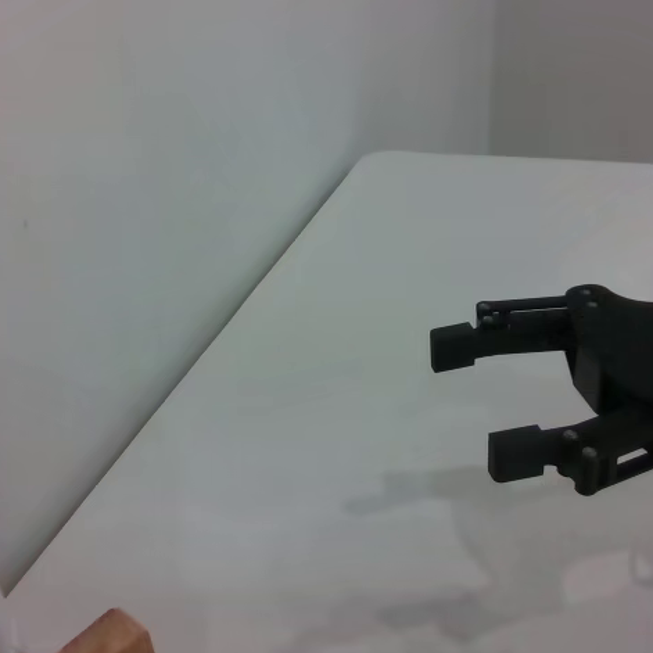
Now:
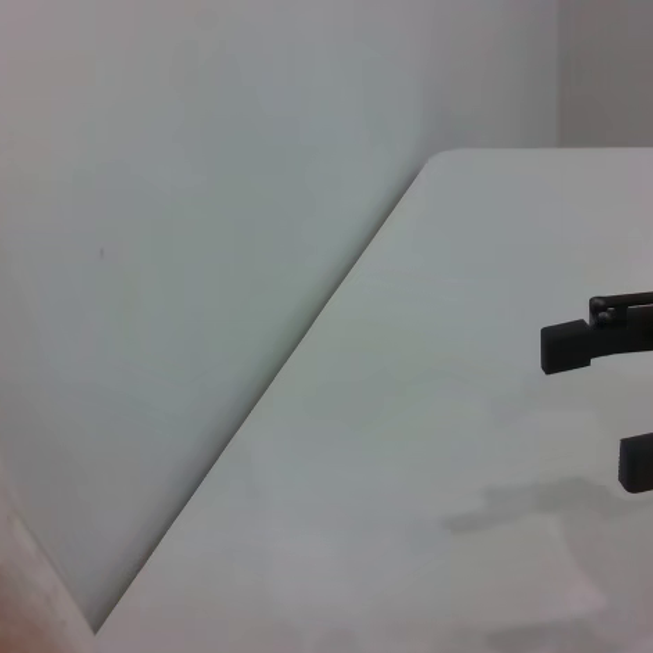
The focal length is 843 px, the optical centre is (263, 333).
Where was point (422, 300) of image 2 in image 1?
[342, 294]
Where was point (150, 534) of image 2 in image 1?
[64, 507]
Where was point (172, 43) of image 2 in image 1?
[109, 29]
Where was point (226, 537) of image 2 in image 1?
[137, 512]
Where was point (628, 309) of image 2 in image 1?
[510, 314]
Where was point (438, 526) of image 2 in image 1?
[338, 508]
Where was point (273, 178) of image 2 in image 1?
[205, 167]
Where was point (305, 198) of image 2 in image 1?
[236, 189]
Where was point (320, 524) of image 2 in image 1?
[228, 503]
